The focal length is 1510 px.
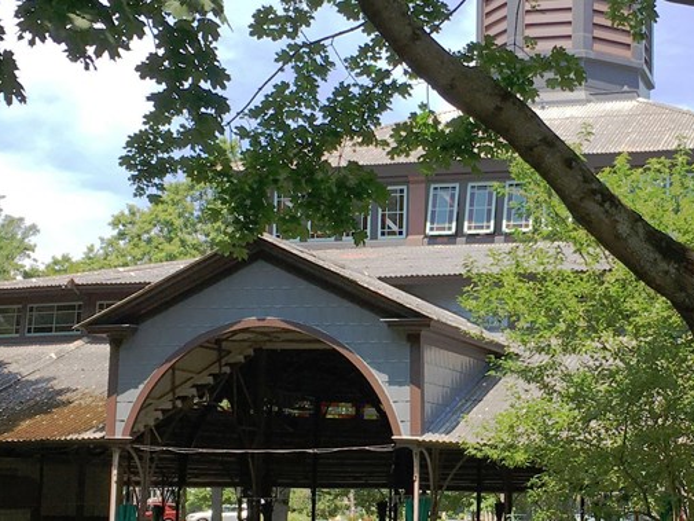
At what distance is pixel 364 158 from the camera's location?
34.1 meters

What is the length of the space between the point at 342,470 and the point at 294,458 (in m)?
2.11

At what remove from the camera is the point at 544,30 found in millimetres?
37096

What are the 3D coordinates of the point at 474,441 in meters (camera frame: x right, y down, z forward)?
(1.71, 2.43, 20.15)

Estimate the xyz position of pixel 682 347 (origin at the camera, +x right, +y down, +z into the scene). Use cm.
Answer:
(366, 95, 1622)

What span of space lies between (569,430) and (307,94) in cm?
834

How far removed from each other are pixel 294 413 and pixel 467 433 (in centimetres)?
895

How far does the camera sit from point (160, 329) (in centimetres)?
2428

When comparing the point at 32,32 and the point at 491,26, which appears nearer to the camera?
the point at 32,32

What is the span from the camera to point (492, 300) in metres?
18.7

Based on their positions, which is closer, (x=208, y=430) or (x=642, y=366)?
(x=642, y=366)

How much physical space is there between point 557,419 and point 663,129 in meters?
16.6

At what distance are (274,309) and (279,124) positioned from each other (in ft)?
46.0

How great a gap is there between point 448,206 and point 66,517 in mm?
10218

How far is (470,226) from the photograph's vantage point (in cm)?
3200

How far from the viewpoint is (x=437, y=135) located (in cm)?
938

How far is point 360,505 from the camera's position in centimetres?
5554

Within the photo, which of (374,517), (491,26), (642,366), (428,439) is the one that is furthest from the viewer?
(374,517)

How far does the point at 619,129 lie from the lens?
3317 cm

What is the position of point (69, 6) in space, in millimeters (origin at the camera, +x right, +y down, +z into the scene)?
(-1404, -1295, 7869)

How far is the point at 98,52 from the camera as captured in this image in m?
8.35

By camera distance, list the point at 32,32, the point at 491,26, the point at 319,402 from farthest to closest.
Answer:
the point at 491,26 → the point at 319,402 → the point at 32,32

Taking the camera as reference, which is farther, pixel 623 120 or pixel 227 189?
pixel 623 120
